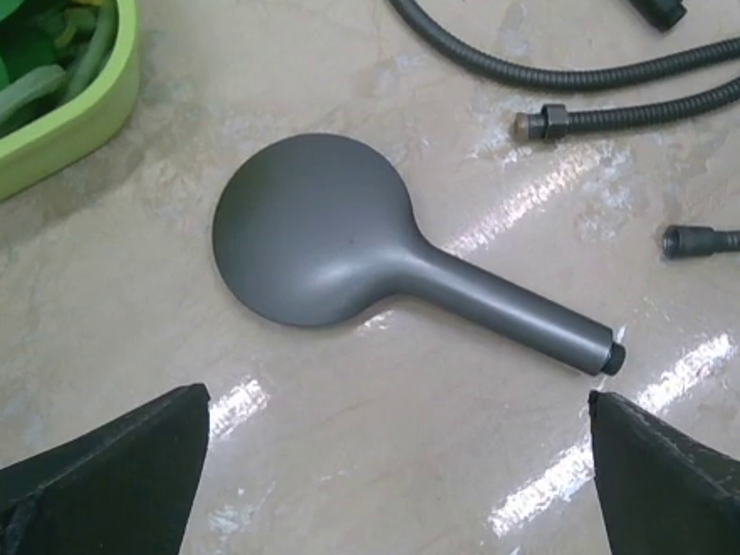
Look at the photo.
Camera distance of the handle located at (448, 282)? I need it in centimetres. approximately 37.2 centimeters
What advance is still needed to bring the fingertips level with the green tray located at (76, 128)? I need it in centimetres. approximately 21.6 centimeters
Relative to the hand, does the handle fall on the left or right? right
how far left-right is the green tray relative to the hand
I need it in centimetres. 18.0 centimeters to the left
